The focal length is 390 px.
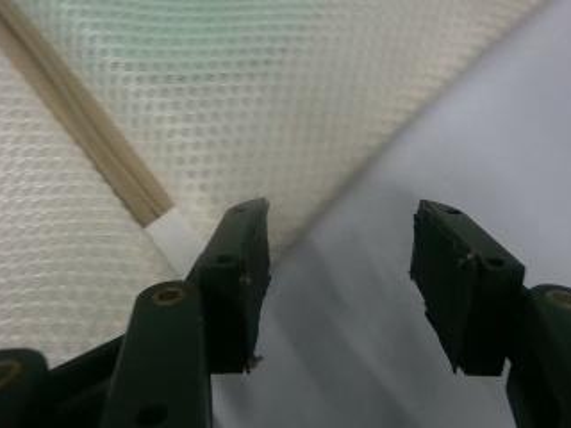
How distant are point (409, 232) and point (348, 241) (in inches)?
0.83

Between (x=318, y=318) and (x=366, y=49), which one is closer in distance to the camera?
(x=318, y=318)

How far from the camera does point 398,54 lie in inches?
5.63

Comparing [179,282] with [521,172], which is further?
[521,172]

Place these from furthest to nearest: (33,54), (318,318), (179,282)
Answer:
(33,54) > (318,318) > (179,282)

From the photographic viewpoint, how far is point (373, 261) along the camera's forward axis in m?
0.127

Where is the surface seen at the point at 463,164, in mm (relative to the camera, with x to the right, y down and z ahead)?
(64, -18, 137)

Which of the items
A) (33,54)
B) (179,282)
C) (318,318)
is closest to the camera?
(179,282)

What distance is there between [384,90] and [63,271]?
12.4 centimetres

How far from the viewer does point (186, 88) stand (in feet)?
0.455

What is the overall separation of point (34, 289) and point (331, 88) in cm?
11.7

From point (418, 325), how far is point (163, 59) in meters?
0.127

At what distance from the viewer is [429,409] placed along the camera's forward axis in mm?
116

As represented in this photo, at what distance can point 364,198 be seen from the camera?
0.132 m

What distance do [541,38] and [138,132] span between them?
0.162 metres

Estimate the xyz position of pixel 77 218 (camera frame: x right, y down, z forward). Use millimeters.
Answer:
(-67, 1, 127)

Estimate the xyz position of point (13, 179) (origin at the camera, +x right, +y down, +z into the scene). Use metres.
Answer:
(-0.089, -0.011, 0.130)

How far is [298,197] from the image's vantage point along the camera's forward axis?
0.129 meters

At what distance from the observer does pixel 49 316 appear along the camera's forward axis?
0.119 metres

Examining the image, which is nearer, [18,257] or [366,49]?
[18,257]

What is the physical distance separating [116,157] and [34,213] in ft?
0.101

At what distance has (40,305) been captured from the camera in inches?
4.72

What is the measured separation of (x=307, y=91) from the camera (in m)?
0.140
